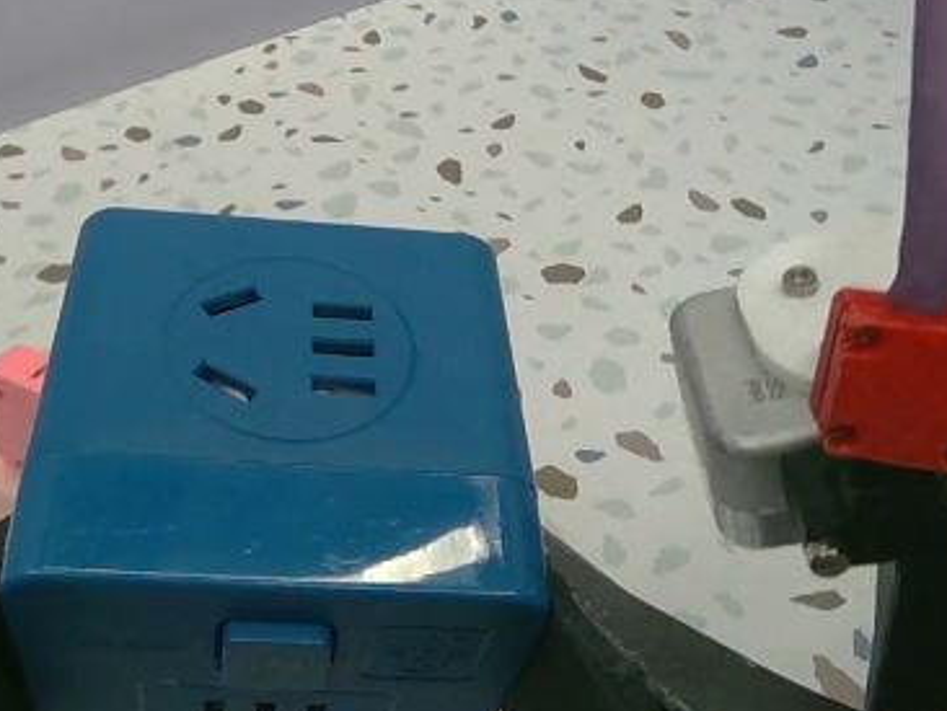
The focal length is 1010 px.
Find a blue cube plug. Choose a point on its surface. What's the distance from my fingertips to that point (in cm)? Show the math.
Where the fingertips would meet: at (273, 531), depth ≈ 14.8 cm
Blue cube plug: at (275, 583), depth ≈ 10.2 cm
Forward = object depth - fingertip depth = 10.2 - 14.8 = -4.6 cm
Right of the fingertips ≈ 0.3 cm
Down from the fingertips ≈ -0.2 cm
Straight-line distance = sqrt(forward^2 + right^2 + down^2) = sqrt((-4.6)^2 + 0.3^2 + (-0.2)^2) = 4.6 cm
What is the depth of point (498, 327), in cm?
12.9
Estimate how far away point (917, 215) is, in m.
0.14
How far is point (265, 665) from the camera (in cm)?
10.8
